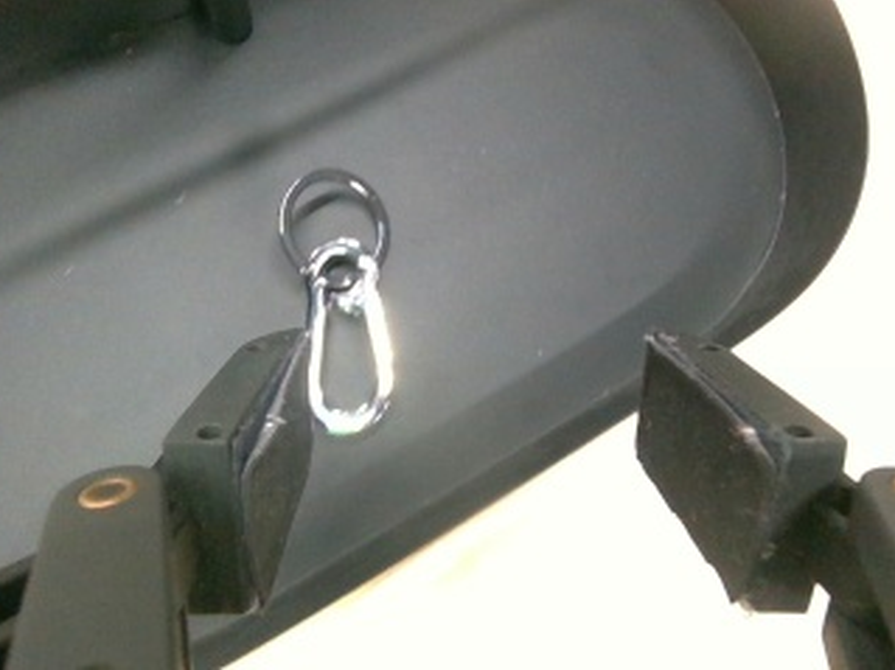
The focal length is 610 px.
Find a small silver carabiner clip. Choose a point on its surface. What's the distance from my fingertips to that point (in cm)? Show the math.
Where the fingertips would meet: pixel (470, 374), depth ≈ 11.4 cm
Small silver carabiner clip: pixel (340, 270), depth ≈ 16.1 cm
Ahead = object depth − fingertip depth = 16.1 − 11.4 = 4.7 cm
Right of the fingertips ≈ -3.0 cm
Down from the fingertips ≈ -2.4 cm
Distance = √(ahead² + right² + down²) = √(4.7² + (-3.0)² + (-2.4)²) = 6.1 cm
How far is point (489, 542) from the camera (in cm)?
15.4
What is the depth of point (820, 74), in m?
0.177
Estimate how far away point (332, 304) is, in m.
0.159
